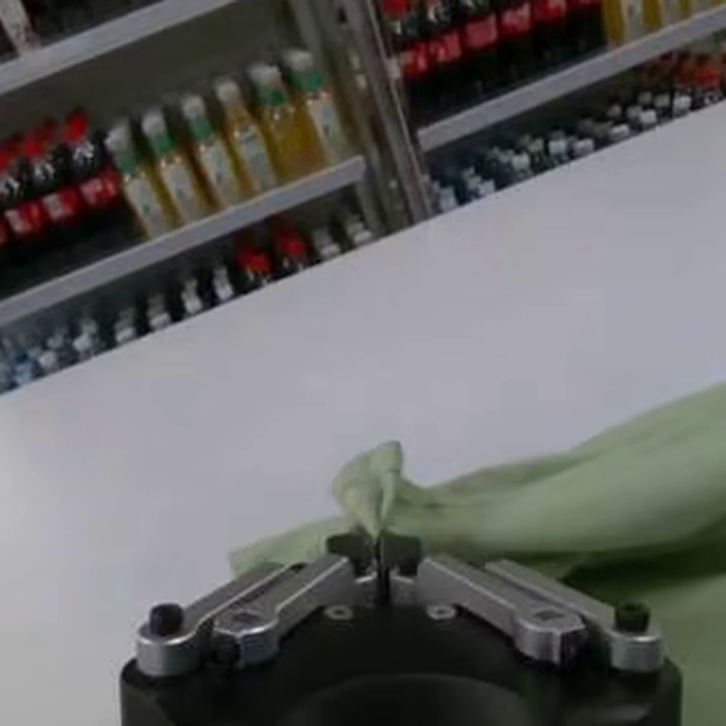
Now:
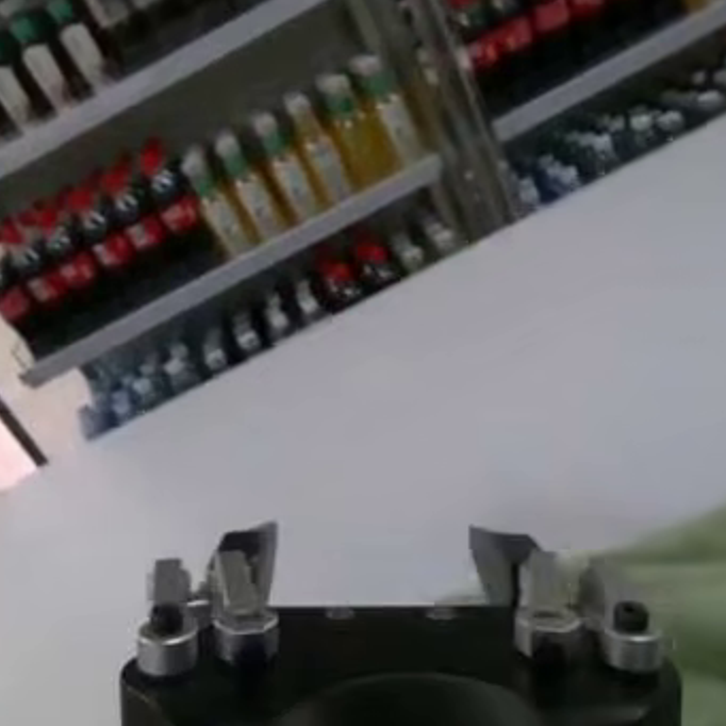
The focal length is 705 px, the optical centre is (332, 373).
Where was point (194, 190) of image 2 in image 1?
[116, 165]
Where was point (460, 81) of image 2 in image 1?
[389, 89]
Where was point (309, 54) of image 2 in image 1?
[245, 41]
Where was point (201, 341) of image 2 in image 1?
[113, 320]
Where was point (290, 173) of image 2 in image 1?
[216, 159]
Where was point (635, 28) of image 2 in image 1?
[558, 56]
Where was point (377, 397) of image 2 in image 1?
[265, 380]
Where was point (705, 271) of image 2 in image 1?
[575, 285]
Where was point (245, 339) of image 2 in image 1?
[158, 321]
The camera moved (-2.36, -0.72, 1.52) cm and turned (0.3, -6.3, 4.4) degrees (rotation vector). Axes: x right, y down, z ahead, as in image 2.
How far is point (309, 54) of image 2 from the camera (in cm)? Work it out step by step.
Match in image 1: (245, 41)
Lens distortion: small
With the camera's turn undone = (245, 41) rotated by (-0.3, 6.3, -4.4) degrees = (298, 53)
Disparity in x = 298 - 309 = -11 px
Pixels from centre = 298 - 332 = -34 px
Depth = (focal length * move right - pixels from centre * move ahead) / disparity = (705 * (-2.36) - (-34) * 1.52) / (-11) = (-1663.8 - (-51.68)) / (-11) = -1612.12 / (-11) = 146.6 cm
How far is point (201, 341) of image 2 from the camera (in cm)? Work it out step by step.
Match in image 1: (113, 320)
Lens distortion: small
With the camera's turn undone = (113, 320) rotated by (-0.3, 6.3, -4.4) degrees = (192, 339)
Disparity in x = 192 - 201 = -9 px, too small to triangulate
Estimated depth ≈ 148.2 cm
